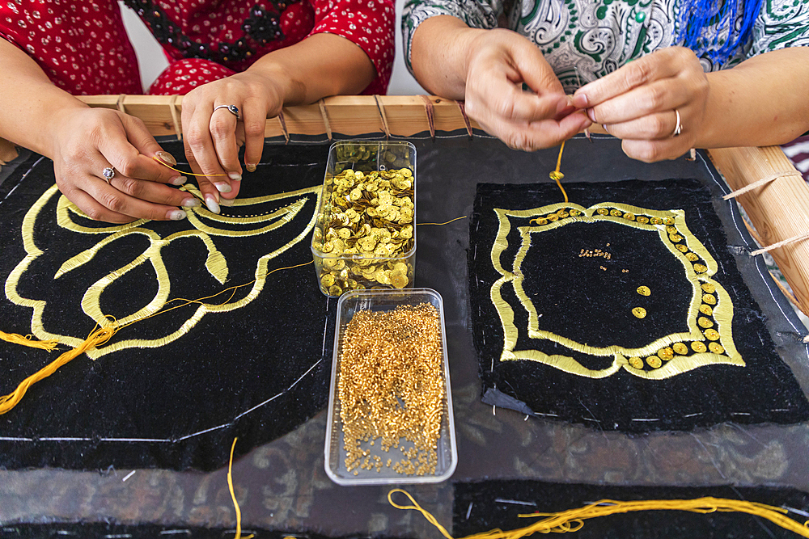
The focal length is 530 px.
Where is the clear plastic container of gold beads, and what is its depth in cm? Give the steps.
Position in the image: (391, 390)
Edge pixels: (389, 482), (391, 290)
Size in the image = sqrt((391 - 389)^2 + (482 - 290)^2) = 192 px
Physical size ≈ 13.5 cm
Distance from the camera = focal length * physical size / size in the image = 530 * 13.5 / 192 = 37.3 cm
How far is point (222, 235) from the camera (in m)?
0.471
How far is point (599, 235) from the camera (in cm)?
46.3
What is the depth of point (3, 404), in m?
0.371
